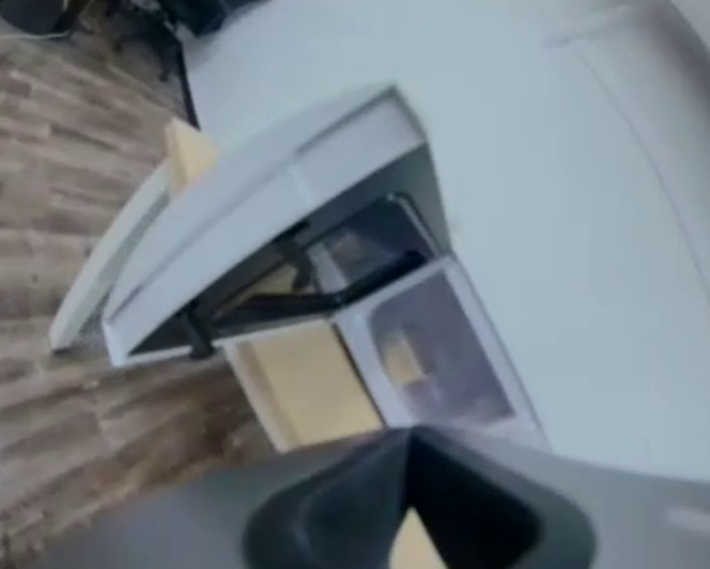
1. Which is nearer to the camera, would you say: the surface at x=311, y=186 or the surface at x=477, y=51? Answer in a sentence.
Of the surface at x=311, y=186 and the surface at x=477, y=51, nearest the camera position is the surface at x=311, y=186.
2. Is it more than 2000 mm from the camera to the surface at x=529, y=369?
No.
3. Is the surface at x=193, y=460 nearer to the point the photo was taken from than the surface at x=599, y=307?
Yes.
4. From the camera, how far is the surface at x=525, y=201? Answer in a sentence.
From where the picture was taken, the surface at x=525, y=201 is about 1090 mm away.
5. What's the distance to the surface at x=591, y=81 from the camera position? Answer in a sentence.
The camera is separated from the surface at x=591, y=81 by 952 mm.
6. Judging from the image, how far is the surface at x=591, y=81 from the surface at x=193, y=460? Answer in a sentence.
The 3D distance between the surface at x=591, y=81 and the surface at x=193, y=460 comes to 2304 mm.
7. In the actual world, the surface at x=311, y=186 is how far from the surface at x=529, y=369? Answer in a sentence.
The Euclidean distance from the surface at x=311, y=186 to the surface at x=529, y=369 measures 1312 mm.
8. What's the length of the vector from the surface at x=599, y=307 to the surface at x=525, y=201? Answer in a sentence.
The real-world distance between the surface at x=599, y=307 and the surface at x=525, y=201 is approximately 580 mm.
